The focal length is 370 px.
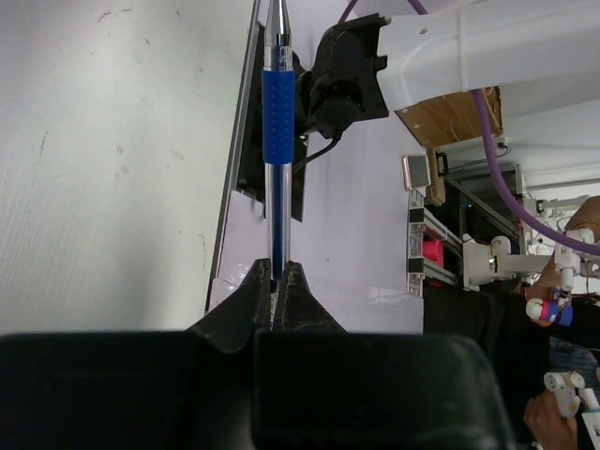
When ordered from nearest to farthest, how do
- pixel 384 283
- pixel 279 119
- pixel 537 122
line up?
pixel 279 119
pixel 384 283
pixel 537 122

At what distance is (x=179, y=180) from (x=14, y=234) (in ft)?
0.429

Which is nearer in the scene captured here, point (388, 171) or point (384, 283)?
point (384, 283)

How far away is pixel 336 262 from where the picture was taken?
0.528 meters

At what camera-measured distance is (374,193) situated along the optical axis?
25.61 inches

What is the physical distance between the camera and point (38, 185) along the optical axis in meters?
0.236

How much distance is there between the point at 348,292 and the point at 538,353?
65.3 centimetres

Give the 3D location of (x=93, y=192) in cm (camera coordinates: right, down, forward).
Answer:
(-14.4, -2.6, 26.3)

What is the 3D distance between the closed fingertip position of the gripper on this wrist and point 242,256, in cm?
23.0

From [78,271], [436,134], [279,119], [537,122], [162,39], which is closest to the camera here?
[279,119]

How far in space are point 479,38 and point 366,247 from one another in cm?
37.9

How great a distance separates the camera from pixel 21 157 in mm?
229

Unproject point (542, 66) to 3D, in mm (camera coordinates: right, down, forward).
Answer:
(185, -121, 270)

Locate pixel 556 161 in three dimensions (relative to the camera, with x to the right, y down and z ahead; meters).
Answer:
(1.773, -0.450, 2.450)

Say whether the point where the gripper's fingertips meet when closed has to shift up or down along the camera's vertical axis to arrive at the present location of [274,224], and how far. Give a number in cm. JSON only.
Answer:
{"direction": "up", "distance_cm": 1.8}

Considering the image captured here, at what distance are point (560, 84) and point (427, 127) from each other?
1.299ft

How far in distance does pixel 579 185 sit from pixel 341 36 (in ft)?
9.610

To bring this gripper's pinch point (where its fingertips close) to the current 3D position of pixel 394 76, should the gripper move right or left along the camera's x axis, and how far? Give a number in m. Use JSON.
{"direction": "right", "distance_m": 0.089}

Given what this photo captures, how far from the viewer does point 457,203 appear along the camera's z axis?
2.821m

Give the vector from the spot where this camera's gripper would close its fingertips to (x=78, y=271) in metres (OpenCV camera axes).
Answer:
(-0.142, 0.013, 0.101)

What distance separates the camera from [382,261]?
65.7cm

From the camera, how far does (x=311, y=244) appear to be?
0.481m

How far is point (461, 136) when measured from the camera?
803 millimetres

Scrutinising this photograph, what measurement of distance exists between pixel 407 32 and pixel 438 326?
75.0 centimetres

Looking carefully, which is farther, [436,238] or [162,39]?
[436,238]

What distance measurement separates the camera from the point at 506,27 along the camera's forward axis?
0.263 metres

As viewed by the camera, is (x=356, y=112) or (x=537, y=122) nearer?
(x=356, y=112)
